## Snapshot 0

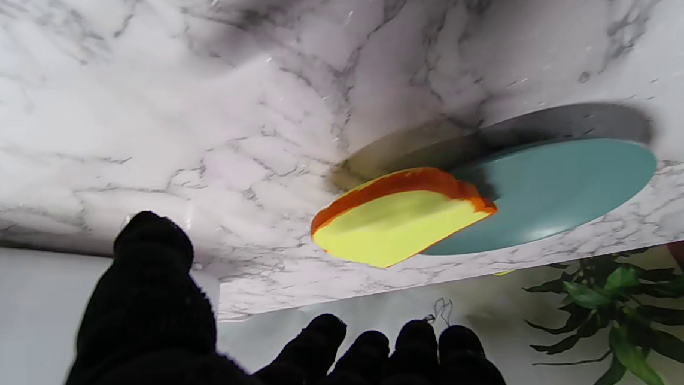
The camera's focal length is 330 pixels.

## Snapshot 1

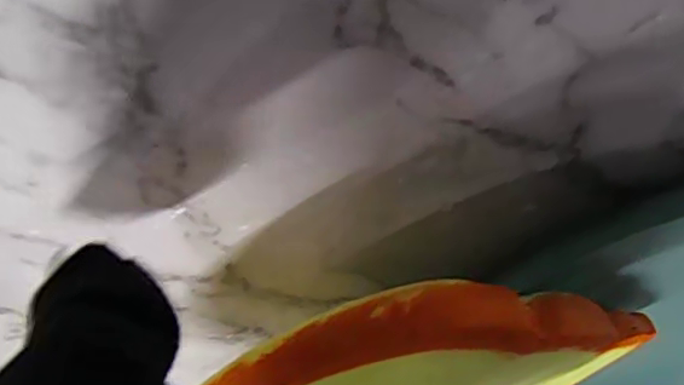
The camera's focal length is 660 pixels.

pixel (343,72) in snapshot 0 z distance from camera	147mm.
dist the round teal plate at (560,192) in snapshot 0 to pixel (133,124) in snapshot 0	280mm.
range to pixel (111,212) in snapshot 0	225mm.
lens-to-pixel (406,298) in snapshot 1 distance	109mm.
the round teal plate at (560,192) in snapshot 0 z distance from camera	248mm.
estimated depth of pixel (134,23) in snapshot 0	115mm.
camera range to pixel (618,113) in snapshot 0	195mm.
